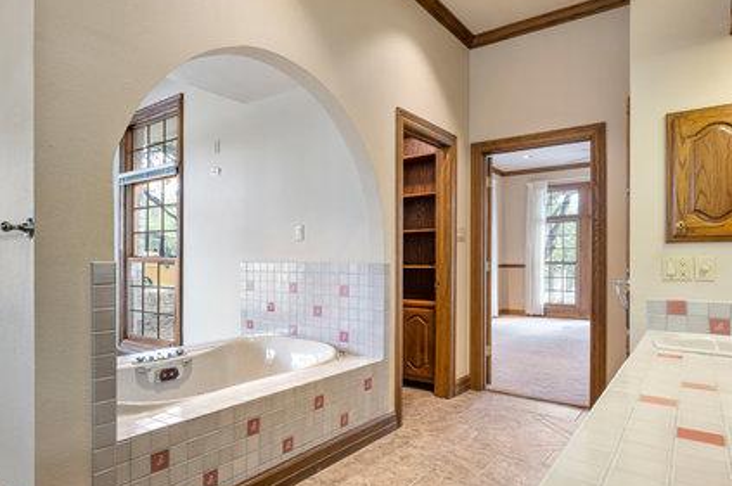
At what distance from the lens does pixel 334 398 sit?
2.57m

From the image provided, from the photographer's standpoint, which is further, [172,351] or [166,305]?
[166,305]

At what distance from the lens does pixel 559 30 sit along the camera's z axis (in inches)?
151

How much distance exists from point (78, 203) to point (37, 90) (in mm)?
362

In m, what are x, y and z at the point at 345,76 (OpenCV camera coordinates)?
(-0.14, -0.95, 2.71)

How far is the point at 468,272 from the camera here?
4128mm

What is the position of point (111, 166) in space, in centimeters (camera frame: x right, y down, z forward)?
(-90, -27, 156)

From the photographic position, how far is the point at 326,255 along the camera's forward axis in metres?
3.40

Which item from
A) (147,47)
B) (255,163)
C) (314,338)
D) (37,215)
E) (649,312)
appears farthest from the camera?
(255,163)

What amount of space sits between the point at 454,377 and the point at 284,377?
1.86 metres

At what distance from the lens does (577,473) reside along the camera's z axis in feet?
2.42

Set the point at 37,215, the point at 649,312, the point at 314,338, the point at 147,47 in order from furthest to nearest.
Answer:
1. the point at 314,338
2. the point at 649,312
3. the point at 147,47
4. the point at 37,215

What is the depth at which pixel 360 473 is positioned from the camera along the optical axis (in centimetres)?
242

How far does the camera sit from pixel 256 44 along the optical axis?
7.10 feet

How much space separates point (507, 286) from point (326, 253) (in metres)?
7.44

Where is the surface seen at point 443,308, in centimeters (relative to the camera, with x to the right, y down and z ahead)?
(61, 55, 385)

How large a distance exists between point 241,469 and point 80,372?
0.89m

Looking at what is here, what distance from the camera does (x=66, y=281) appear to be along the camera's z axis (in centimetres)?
142

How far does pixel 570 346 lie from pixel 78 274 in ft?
20.1

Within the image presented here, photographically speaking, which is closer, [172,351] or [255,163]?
[172,351]

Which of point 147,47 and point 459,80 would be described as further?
point 459,80

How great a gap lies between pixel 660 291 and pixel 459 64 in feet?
8.09

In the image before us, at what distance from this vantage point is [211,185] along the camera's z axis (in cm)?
421
